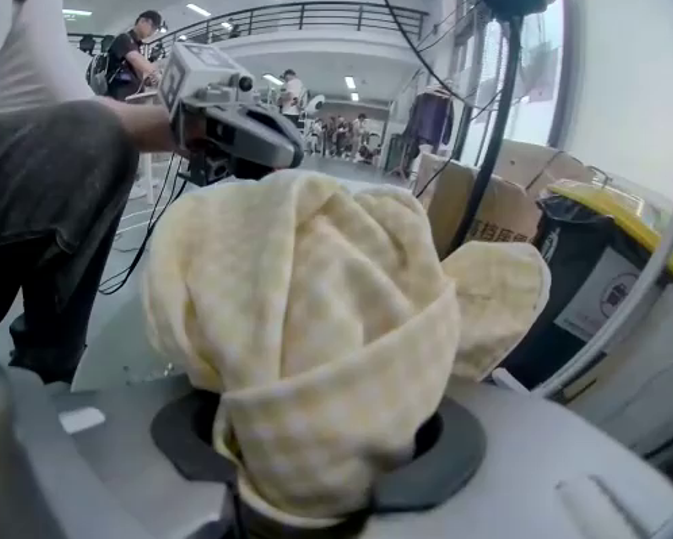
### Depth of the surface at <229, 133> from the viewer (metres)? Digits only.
0.142

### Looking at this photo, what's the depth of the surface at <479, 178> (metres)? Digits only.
0.466

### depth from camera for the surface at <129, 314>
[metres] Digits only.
0.438

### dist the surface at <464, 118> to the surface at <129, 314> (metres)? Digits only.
3.219

